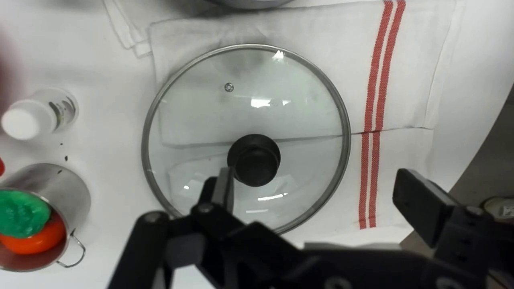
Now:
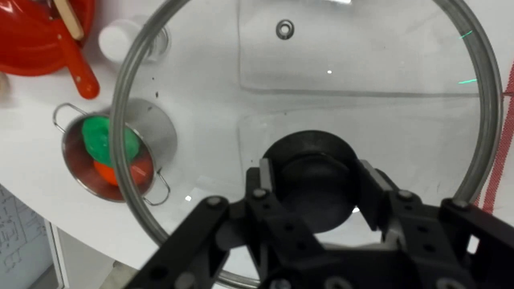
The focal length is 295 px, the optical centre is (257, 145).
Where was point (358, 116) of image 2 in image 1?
hidden
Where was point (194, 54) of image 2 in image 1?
[102, 119]
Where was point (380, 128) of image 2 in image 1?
hidden
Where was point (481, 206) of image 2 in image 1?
[354, 220]
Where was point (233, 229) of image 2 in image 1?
on the gripper
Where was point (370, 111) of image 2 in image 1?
hidden
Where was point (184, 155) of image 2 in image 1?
[98, 211]
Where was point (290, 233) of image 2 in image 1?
on the gripper
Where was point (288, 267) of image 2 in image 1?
on the gripper
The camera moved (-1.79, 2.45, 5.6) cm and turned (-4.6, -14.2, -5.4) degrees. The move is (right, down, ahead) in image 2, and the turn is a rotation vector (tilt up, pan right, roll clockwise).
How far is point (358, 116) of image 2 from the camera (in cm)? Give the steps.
Match in image 1: hidden, so can't triangulate
Depth ≈ 30.2 cm
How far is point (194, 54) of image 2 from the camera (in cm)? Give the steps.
Match in image 1: (102, 119)
Lens distortion: small
Corrected for the turn = (102, 119) rotated by (4.6, 14.2, 5.4) degrees = (189, 88)
Parallax in y = 88 − 54 = 34 px
Pixels from centre = 88 − 145 = -57 px
Depth = (focal length × move down − pixels from centre × move ahead) ÷ parallax = (295 × 2.45 − (-57) × 5.6) ÷ 34 = (722.75 − (-319.2)) ÷ 34 = 1041.95 ÷ 34 = 30.6 cm
